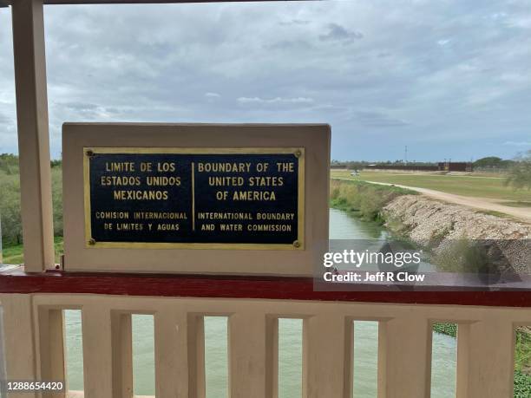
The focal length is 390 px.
Work out how far the dark blue plaque at (195, 198) is from the spot at pixel (227, 249).
=> 168 millimetres
Give me the range from the camera to the dark blue plaque at (195, 198).
=> 1093 millimetres
what depth is the spot at pixel (108, 230) at
=> 1105 millimetres
The spot at pixel (191, 204) is how far from the camera?
=> 1094 millimetres
